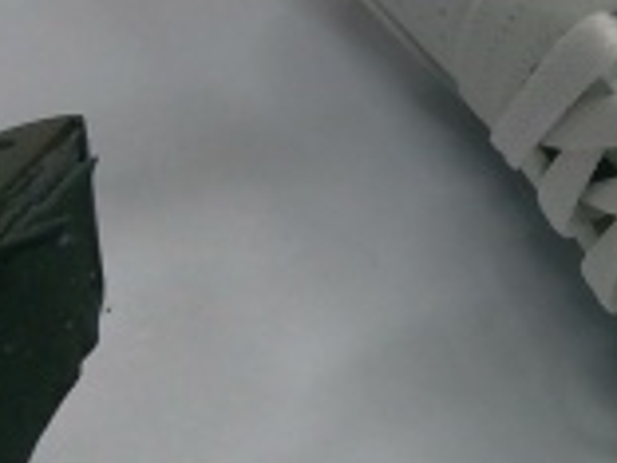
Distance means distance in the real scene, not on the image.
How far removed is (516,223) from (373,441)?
0.197 ft

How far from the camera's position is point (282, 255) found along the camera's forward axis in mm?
173

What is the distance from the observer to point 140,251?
16.9 centimetres

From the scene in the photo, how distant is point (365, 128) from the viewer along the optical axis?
0.634 feet

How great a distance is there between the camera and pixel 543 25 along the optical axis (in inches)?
5.21

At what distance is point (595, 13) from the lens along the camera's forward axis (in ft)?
0.43

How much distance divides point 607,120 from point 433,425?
0.216ft

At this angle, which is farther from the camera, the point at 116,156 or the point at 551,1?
the point at 116,156

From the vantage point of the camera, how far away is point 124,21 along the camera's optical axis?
0.20 meters

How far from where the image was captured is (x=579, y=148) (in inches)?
5.24

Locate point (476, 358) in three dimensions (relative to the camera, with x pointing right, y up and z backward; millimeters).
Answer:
(33, -25, -167)

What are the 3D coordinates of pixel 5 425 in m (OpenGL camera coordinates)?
(-0.028, -0.018, -0.083)

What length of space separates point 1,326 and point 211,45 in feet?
0.42

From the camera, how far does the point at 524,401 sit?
16.4 centimetres

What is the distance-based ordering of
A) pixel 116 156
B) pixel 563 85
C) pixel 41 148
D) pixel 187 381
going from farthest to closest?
1. pixel 116 156
2. pixel 187 381
3. pixel 563 85
4. pixel 41 148

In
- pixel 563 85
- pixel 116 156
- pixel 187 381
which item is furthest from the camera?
pixel 116 156

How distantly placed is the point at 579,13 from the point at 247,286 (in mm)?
80

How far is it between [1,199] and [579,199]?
94 mm

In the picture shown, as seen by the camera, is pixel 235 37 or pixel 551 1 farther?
pixel 235 37

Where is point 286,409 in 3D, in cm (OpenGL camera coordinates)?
(-0.3, -3.2, -15.6)

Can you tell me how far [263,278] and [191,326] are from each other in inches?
0.67

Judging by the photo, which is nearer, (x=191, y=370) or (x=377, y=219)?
(x=191, y=370)

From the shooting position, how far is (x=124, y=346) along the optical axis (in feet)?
0.52
